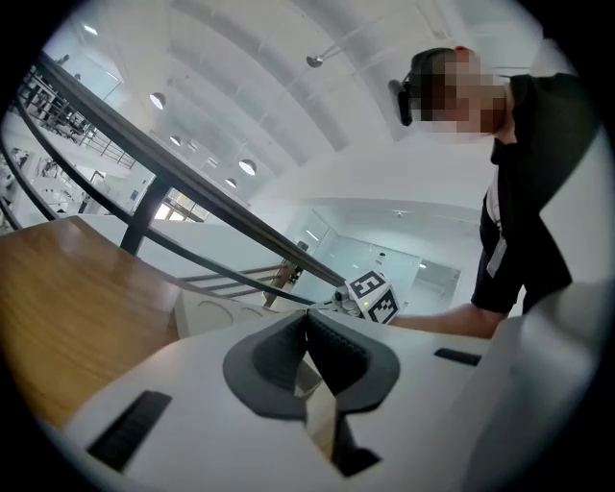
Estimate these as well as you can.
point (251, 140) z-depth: 4.2 m
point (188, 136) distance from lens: 4.2 m
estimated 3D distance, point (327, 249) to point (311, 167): 2.5 m
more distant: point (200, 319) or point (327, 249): point (327, 249)
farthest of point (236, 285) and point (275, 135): point (275, 135)
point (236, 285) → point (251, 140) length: 4.8 m
